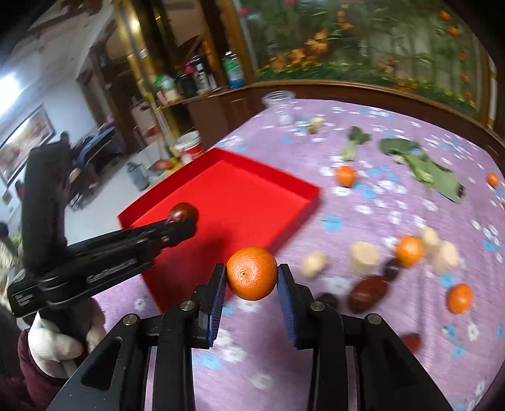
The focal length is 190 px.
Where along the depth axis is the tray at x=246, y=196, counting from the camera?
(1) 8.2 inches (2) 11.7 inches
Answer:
(2) 11.7 inches
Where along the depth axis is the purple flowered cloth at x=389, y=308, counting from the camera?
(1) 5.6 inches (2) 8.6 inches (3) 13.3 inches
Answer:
(1) 5.6 inches
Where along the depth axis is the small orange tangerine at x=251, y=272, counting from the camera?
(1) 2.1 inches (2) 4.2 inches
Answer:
(2) 4.2 inches
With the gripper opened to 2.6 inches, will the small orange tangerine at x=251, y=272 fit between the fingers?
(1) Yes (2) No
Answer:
(1) Yes
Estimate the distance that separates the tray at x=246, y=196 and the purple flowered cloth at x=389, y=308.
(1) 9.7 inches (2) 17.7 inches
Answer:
(1) 9.7 inches
